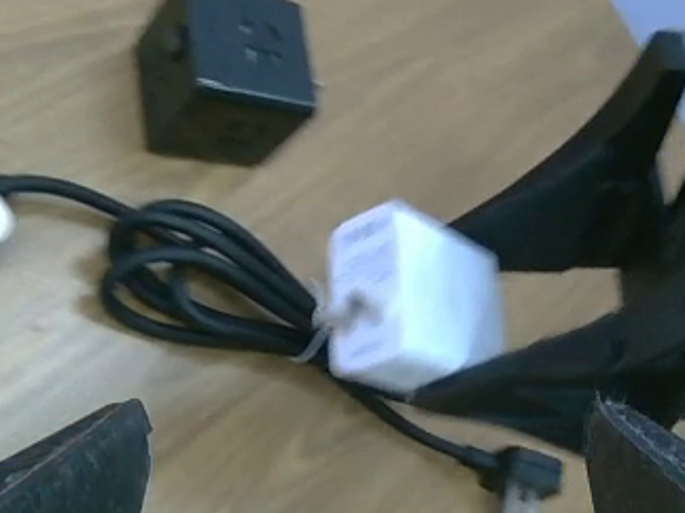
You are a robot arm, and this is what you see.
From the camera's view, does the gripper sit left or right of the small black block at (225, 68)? Right
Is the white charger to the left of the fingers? Nope
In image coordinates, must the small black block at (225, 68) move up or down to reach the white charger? Down
